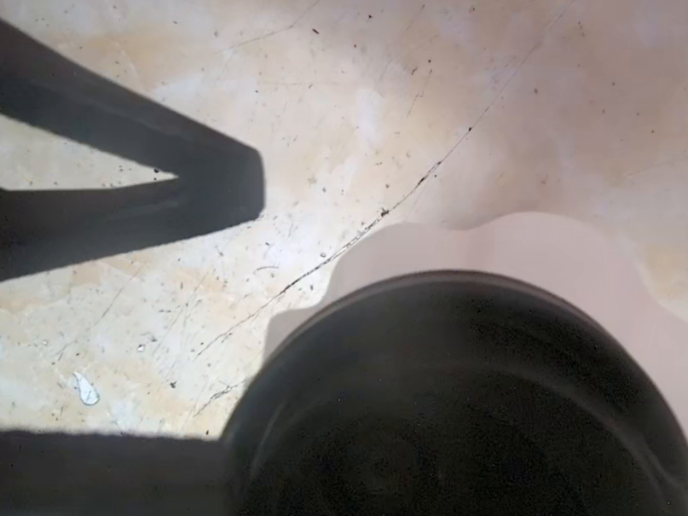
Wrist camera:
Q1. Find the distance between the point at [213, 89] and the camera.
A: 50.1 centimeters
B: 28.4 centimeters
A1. B

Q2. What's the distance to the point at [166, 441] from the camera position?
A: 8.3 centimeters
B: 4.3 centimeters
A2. A

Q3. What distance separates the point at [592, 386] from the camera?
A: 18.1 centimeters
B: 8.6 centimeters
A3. B

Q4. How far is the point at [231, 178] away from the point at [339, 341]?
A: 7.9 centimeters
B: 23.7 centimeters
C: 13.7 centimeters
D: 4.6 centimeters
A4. D

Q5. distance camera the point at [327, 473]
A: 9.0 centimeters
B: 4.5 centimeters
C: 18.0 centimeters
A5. A

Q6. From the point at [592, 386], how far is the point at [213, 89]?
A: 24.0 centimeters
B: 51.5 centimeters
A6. A

